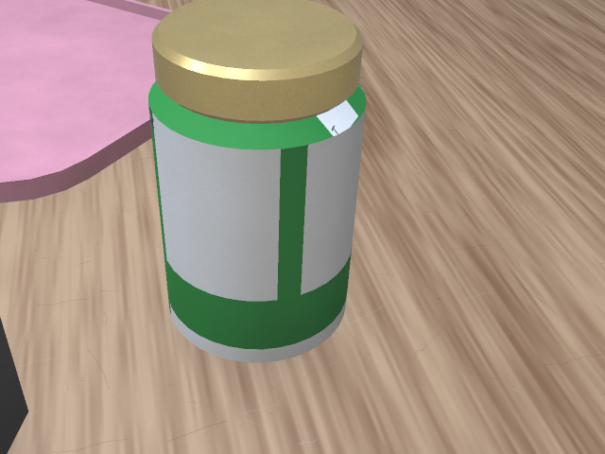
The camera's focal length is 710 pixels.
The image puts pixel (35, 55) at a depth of 41.8 cm.
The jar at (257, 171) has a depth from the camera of 18.6 cm.
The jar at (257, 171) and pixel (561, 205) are 18.4 cm apart.
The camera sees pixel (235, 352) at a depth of 22.8 cm.
